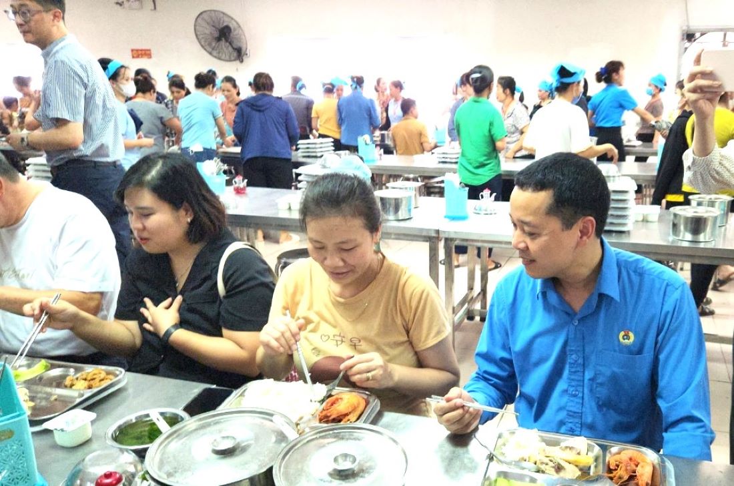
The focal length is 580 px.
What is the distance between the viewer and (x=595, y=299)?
1.40 metres

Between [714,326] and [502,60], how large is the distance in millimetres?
6521

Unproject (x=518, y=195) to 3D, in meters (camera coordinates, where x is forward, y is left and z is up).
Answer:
(1.42, -0.37, 0.12)

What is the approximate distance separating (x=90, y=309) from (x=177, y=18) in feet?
34.6

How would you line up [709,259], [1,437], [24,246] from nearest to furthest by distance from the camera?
[1,437]
[24,246]
[709,259]

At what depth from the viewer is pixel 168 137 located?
6.60m

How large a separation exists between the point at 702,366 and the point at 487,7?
351 inches

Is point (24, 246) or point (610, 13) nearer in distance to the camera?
point (24, 246)

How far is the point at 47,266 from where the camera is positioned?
1925 mm

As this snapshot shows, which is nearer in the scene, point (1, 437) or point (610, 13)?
point (1, 437)

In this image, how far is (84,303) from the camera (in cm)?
187

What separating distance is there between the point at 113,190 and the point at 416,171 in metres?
2.74

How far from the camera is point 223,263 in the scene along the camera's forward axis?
1813 millimetres

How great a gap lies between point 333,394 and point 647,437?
2.63 feet

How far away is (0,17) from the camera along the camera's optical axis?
449 inches

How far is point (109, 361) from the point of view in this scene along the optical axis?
1.98 metres

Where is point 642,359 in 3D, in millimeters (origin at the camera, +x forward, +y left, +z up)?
(1382, -659, -279)

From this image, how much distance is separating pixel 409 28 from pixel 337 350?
29.4 ft

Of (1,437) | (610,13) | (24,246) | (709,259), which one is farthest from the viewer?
(610,13)

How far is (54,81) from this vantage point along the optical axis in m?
2.93

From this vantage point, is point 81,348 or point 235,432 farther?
point 81,348

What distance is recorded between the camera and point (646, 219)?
3076 millimetres

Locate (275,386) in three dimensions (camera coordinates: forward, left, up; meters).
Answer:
(1.40, 0.22, -0.35)
